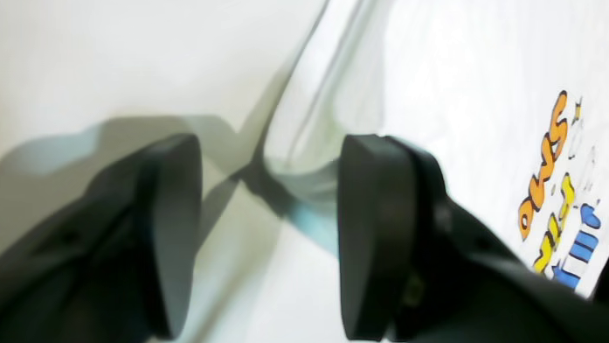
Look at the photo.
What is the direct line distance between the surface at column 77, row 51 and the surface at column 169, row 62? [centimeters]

around 2.3 cm

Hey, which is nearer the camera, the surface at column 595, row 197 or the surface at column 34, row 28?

the surface at column 34, row 28

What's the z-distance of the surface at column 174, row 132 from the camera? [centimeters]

around 12.6 cm

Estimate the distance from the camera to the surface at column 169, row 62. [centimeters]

around 12.2 cm

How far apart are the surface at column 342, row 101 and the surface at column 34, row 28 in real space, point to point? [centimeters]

around 10.1 cm

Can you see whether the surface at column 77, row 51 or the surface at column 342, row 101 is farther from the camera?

the surface at column 342, row 101

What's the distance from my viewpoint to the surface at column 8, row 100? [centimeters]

around 9.7 cm

